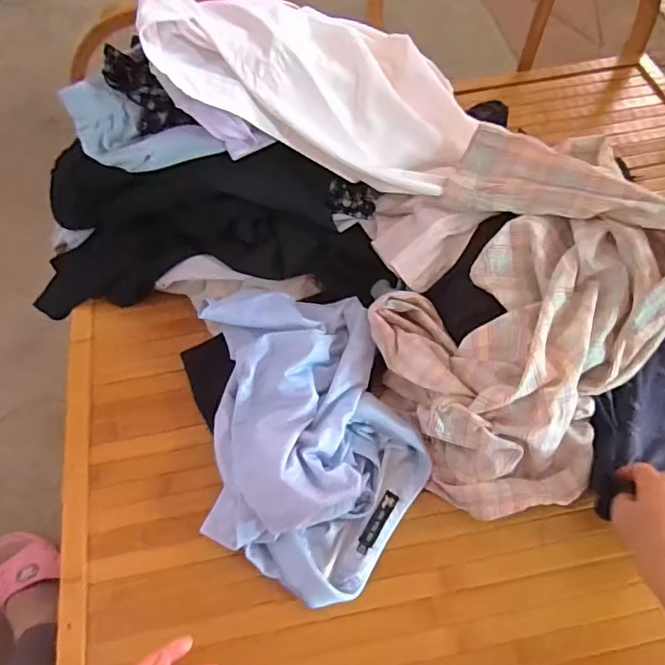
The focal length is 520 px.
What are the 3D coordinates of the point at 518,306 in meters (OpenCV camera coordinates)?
(0.193, -0.026, 0.544)

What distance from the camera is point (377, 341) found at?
0.584 metres

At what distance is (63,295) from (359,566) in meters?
0.530

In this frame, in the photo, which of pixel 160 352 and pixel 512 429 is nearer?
pixel 512 429

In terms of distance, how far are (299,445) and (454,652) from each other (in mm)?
246

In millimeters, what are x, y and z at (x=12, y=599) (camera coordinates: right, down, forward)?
(-455, 379, 702)

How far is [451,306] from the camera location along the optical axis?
62.8cm

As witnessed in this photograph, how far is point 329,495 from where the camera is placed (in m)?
0.490

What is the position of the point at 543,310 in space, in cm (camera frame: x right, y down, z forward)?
(20.9, -2.0, 52.0)

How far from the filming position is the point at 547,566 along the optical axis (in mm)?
518

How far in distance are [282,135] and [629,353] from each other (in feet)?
1.437

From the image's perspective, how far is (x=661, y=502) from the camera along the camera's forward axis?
1.506ft

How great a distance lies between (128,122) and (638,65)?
871 mm

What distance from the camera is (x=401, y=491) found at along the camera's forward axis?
1.800 ft

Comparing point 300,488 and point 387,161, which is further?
point 387,161

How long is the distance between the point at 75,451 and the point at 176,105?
16.03 inches

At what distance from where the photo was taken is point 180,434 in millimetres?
601

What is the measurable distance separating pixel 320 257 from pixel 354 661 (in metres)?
0.440

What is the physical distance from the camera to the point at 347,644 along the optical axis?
485 mm

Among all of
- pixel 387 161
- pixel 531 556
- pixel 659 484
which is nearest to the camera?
pixel 659 484

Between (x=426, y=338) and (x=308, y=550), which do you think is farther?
(x=426, y=338)

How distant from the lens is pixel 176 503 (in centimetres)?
56.2

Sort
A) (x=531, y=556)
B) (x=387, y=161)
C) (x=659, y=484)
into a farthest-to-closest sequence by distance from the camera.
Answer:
(x=387, y=161) → (x=531, y=556) → (x=659, y=484)
